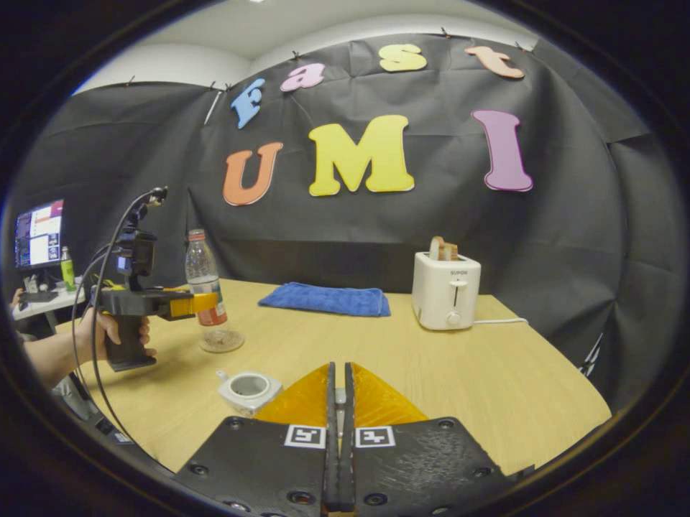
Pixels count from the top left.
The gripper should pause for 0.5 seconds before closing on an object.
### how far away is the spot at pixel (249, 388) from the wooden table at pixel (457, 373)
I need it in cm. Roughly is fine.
30 cm.

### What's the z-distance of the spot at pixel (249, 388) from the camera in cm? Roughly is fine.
20 cm.

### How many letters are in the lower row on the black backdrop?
Three

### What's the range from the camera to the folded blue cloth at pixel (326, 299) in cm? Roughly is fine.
67 cm.

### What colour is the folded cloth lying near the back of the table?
The folded cloth is blue.

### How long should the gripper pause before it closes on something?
0.5 seconds

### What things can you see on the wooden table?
A toaster, a folded cloth, a plastic bottle and a small metal container

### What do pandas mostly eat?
Pandas mostly eat bamboo.

